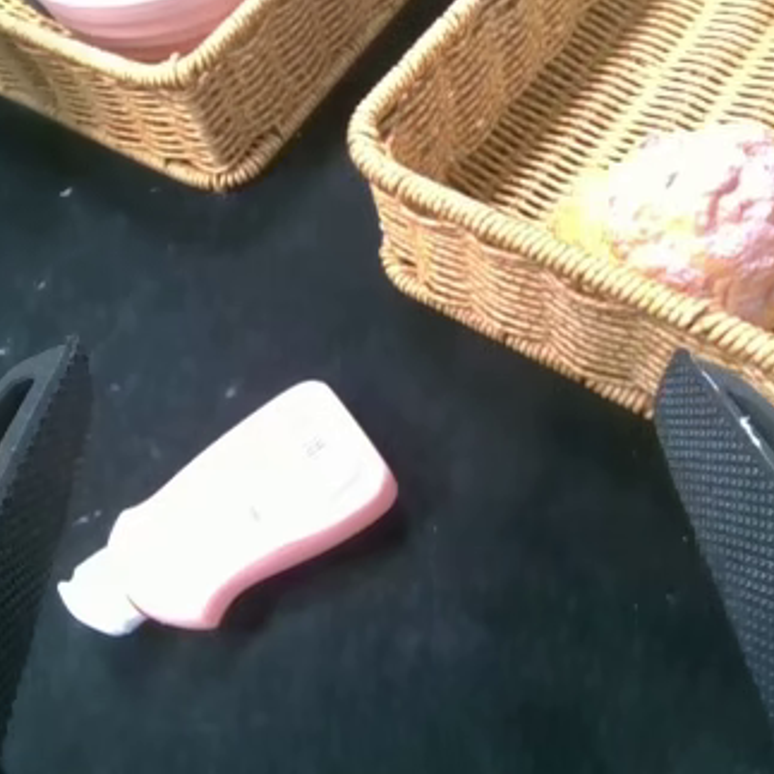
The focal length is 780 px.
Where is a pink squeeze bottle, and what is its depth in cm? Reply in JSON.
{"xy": [286, 487], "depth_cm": 25.4}
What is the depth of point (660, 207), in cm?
22.6
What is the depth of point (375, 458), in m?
0.252
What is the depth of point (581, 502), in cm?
25.4
